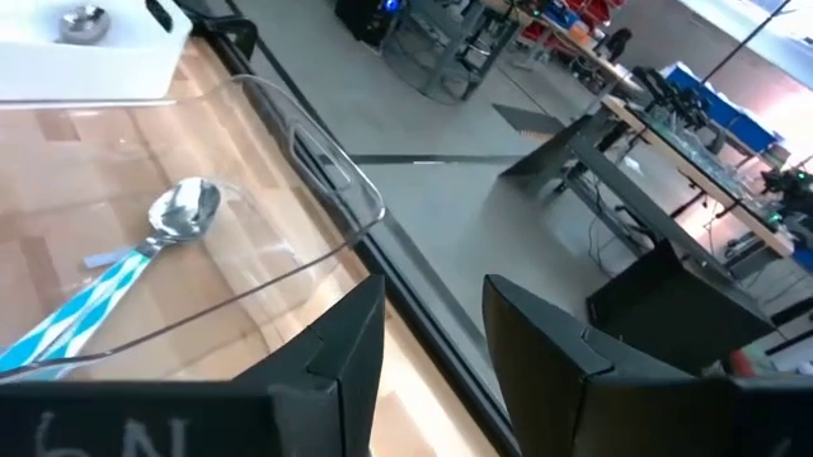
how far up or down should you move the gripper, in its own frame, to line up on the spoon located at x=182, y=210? Down: 0.045 meters.
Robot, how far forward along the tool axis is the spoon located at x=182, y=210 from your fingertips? 0.203 meters.
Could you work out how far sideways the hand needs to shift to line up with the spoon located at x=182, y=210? Left: 0.181 meters.
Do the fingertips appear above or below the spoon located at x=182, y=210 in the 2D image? Below.
